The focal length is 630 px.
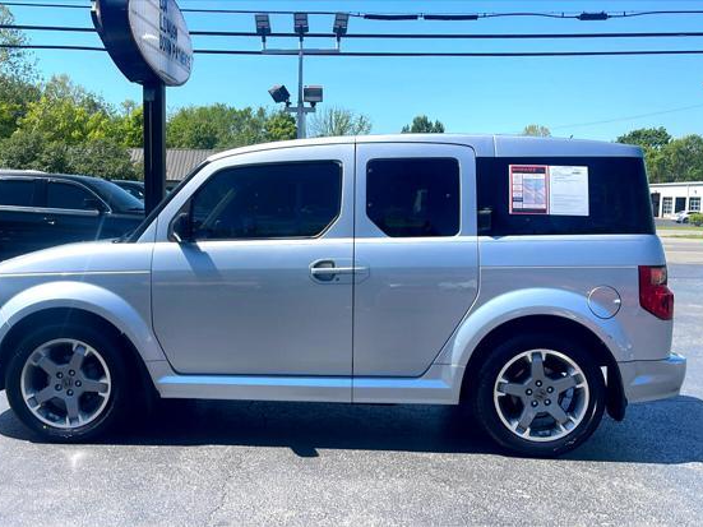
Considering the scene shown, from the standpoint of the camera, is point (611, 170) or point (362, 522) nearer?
point (362, 522)

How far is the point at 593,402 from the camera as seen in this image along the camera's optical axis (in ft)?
13.0

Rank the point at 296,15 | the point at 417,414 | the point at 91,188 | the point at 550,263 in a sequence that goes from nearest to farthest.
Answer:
the point at 550,263 → the point at 417,414 → the point at 91,188 → the point at 296,15

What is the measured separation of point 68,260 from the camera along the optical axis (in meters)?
4.07

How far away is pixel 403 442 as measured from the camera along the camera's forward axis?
430 cm

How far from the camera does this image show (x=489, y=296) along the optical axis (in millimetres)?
3930

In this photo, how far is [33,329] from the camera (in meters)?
4.10

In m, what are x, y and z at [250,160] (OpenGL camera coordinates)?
(-0.67, 0.68, -4.14)

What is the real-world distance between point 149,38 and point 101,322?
343 centimetres

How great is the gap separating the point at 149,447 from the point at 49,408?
745 mm

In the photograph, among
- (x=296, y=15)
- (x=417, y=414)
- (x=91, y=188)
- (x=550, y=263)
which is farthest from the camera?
(x=296, y=15)

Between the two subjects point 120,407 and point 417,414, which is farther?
point 417,414

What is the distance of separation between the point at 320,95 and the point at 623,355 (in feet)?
46.6

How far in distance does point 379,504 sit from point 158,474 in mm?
1336

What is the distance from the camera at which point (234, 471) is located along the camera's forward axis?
3.77m

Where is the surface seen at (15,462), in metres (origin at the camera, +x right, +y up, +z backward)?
(-2.08, -1.24, -3.83)

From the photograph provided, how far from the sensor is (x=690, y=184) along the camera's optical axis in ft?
265

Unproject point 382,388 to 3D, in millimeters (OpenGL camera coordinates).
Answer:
(192, -787, -3965)

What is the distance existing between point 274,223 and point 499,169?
58.3 inches

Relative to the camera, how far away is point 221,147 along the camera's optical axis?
7567 cm

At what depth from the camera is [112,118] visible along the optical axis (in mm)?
65821

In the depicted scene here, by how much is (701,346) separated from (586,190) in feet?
15.0

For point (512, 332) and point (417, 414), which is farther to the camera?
point (417, 414)
